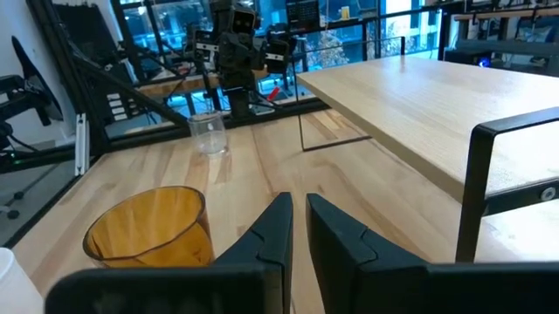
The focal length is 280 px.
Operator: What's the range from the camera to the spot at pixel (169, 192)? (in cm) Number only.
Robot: 25.0
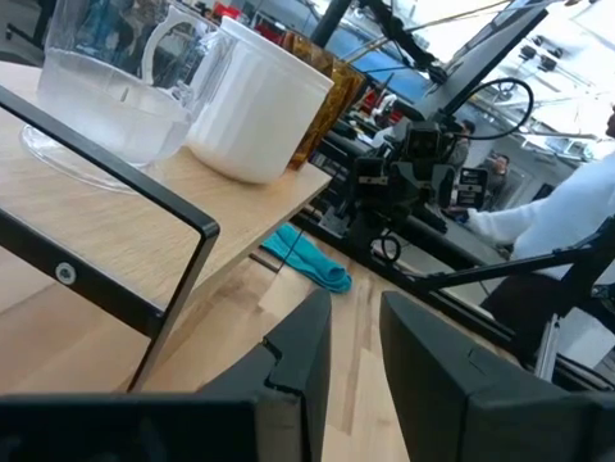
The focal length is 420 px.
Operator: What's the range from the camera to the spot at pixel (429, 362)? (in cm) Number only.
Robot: 7.0
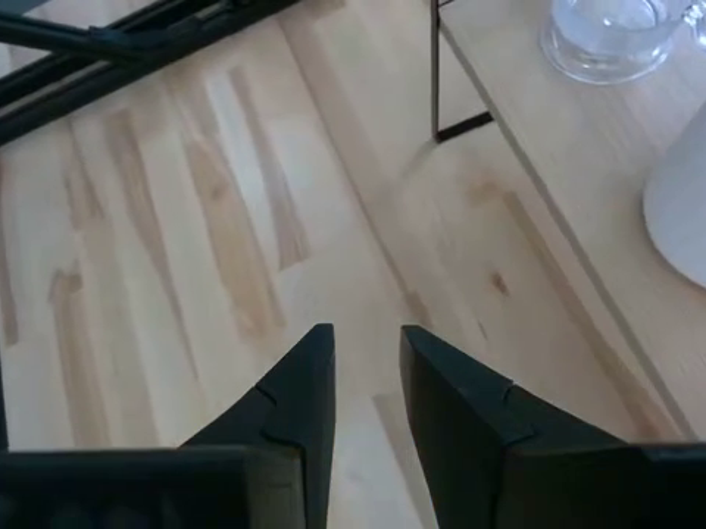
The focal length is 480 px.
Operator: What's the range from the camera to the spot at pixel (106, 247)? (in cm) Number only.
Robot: 46.0
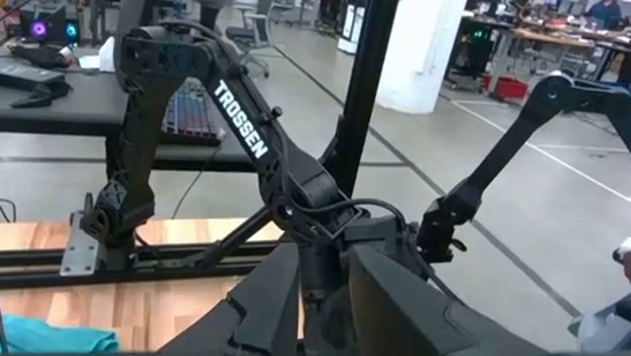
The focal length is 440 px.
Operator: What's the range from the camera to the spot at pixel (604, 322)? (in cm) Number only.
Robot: 128.4
